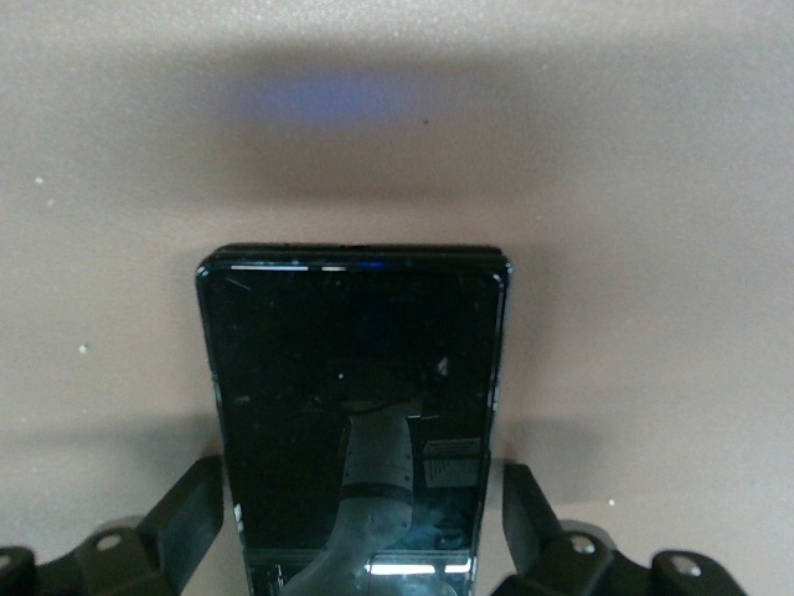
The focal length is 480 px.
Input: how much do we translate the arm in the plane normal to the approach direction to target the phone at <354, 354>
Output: 0.1 centimetres to the left / 5.2 centimetres up
